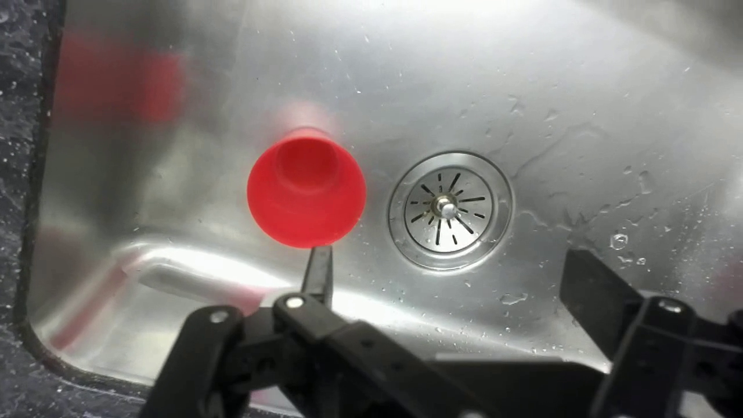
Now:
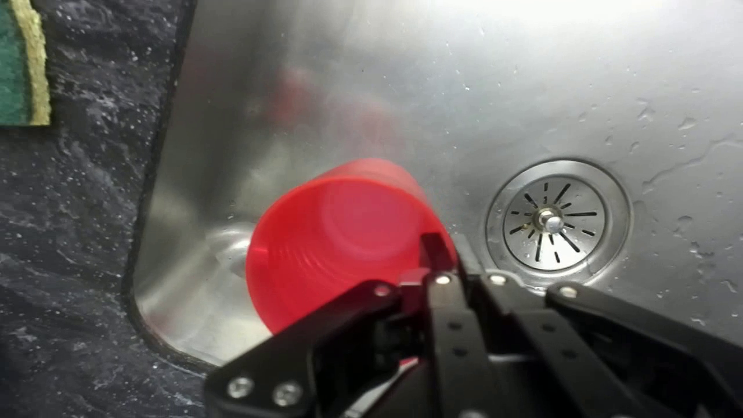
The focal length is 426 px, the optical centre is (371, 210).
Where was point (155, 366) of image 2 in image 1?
[60, 389]
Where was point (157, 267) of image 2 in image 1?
[55, 291]
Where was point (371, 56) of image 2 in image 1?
[264, 64]
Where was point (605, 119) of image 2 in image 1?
[483, 115]
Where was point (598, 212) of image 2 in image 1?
[486, 197]
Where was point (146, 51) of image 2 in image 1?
[11, 86]
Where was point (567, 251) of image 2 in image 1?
[463, 233]
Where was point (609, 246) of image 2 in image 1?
[497, 226]
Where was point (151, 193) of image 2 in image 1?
[36, 220]
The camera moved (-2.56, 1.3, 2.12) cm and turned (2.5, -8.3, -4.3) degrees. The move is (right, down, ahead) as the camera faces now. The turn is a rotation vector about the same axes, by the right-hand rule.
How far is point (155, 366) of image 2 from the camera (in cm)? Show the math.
In image 1: (60, 389)
Lens distortion: small
Without the rotation = (60, 389) rotated by (-2.5, 8.3, 4.3) degrees = (130, 374)
Parallax in x = 130 - 155 = -25 px
Pixels from centre = 130 - 371 = -241 px
Depth = (focal length * move right - pixels from centre * move ahead) / parallax = (426 * (-2.56) - (-241) * 2.12) / (-25) = (-1090.56 - (-510.92)) / (-25) = -579.64 / (-25) = 23.2 cm
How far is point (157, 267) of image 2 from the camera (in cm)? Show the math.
In image 1: (55, 291)
Lens distortion: small
Without the rotation = (55, 291) rotated by (-2.5, 8.3, 4.3) degrees = (135, 282)
Parallax in x = 135 - 157 = -22 px
Pixels from centre = 135 - 371 = -236 px
Depth = (focal length * move right - pixels from centre * move ahead) / parallax = (426 * (-2.56) - (-236) * 2.12) / (-22) = (-1090.56 - (-500.32)) / (-22) = -590.24 / (-22) = 26.8 cm
